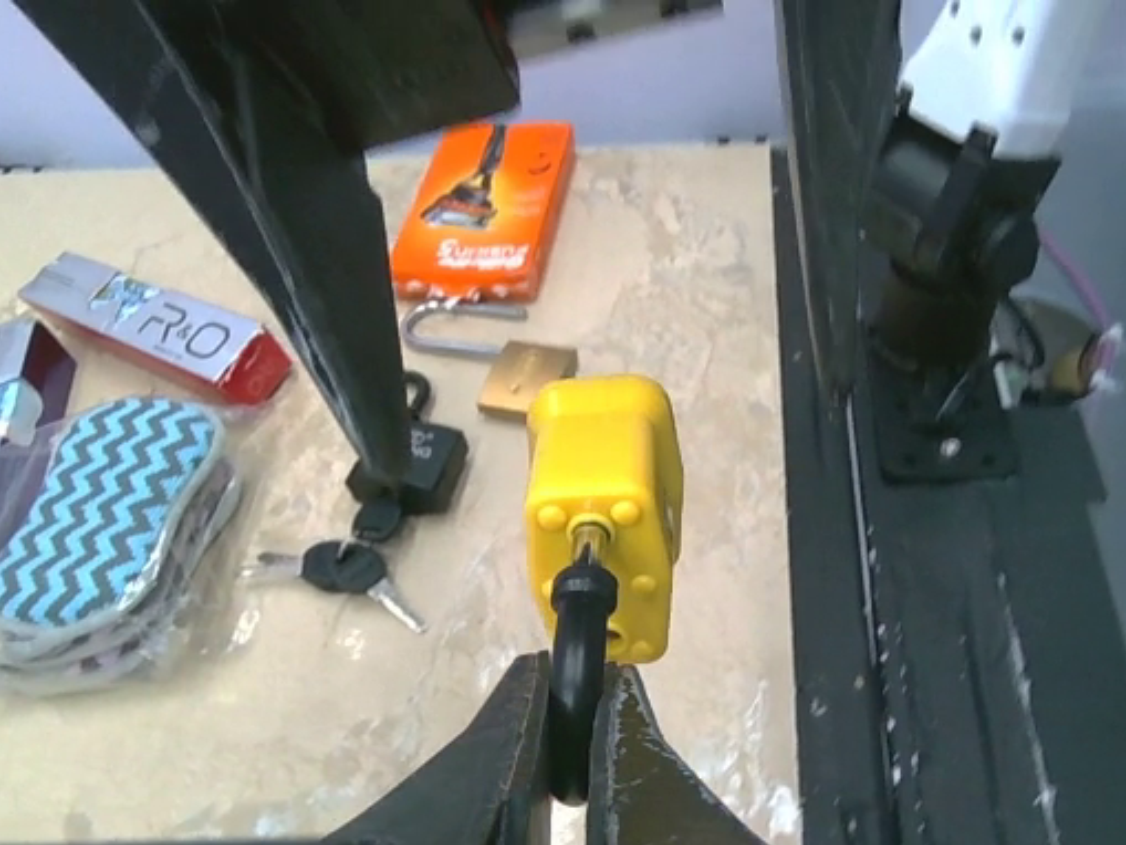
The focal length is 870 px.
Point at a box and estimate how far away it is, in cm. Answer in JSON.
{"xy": [200, 343], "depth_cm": 51.7}
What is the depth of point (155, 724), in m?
0.422
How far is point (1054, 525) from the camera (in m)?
0.435
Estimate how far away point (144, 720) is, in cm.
42.4
